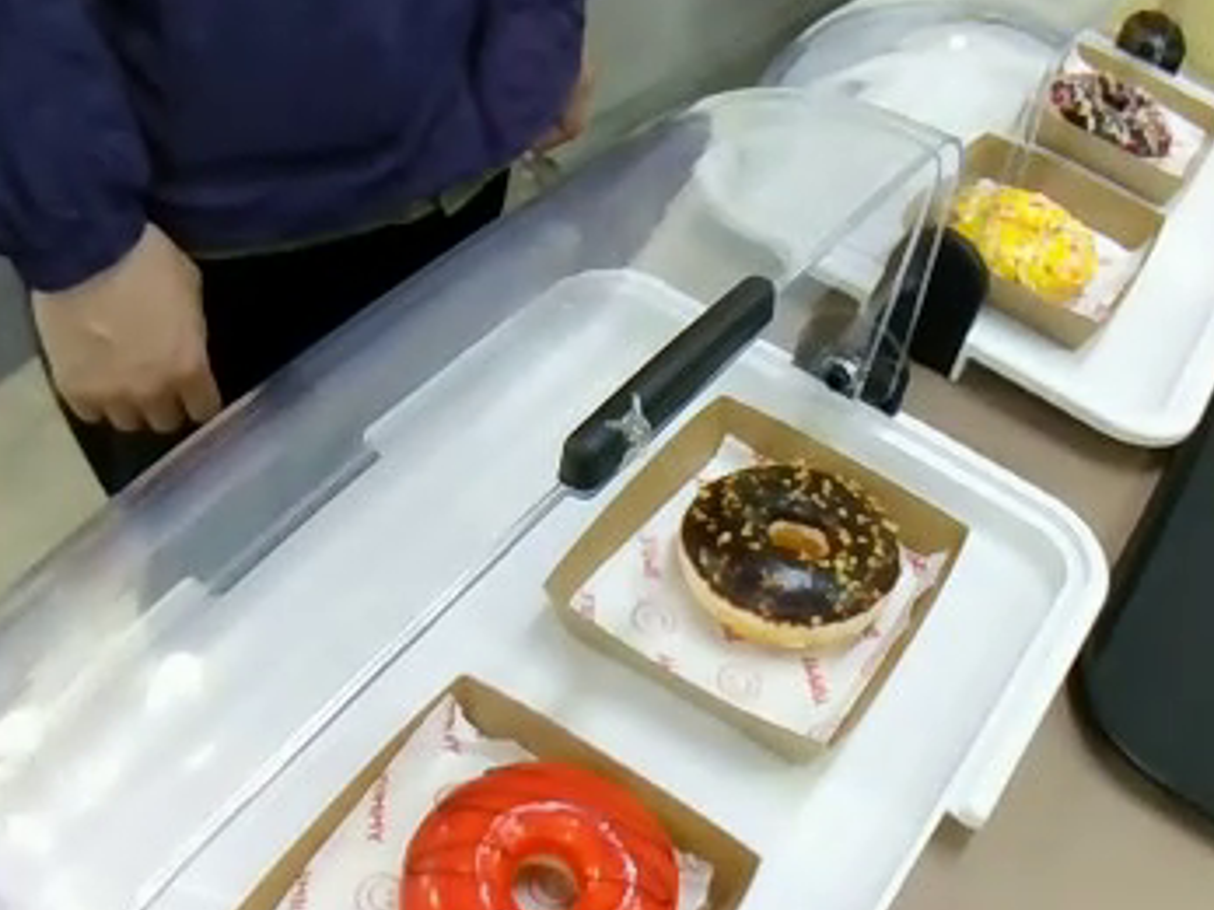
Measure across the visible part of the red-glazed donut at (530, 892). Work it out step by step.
Real size ≈ 9.1 cm
Endpoints: (404, 892), (676, 892)
Size in pixels = 676 - 404 = 272 px
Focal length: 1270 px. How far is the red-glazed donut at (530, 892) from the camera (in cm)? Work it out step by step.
Depth = focal length × real size / size in pixels = 1270 × 9.1 / 272 = 42.5 cm
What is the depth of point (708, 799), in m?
0.479
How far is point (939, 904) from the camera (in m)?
0.472
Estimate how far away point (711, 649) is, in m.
0.519
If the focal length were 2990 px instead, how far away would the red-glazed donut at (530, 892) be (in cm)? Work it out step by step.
Depth = focal length × real size / size in pixels = 2990 × 9.1 / 272 = 100.0 cm
